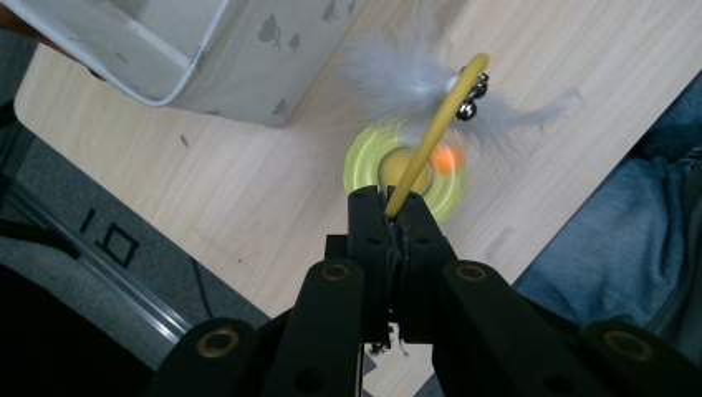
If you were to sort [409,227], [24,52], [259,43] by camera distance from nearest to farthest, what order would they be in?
[409,227] < [259,43] < [24,52]

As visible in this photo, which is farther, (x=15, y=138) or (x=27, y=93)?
(x=15, y=138)

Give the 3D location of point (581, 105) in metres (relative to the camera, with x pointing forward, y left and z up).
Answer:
(0.335, -0.217, 0.088)

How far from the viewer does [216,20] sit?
0.611 feet

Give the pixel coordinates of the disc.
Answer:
(368, 161)

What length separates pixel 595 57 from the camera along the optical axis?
0.328m

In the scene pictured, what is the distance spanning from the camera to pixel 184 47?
1.287ft

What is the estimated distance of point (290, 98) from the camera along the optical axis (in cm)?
35.1

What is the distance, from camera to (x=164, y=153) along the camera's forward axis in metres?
0.418

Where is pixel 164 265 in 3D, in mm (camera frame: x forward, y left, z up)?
(1172, 610, -218)

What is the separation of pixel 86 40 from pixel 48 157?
1.287m

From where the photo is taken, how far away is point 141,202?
0.433 metres

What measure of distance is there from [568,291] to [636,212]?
0.107m

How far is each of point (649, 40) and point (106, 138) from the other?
0.576 meters

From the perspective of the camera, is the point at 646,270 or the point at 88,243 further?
the point at 88,243

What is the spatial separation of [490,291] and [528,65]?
13.26 inches

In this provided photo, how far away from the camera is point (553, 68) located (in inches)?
13.17

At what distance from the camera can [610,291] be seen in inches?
14.70
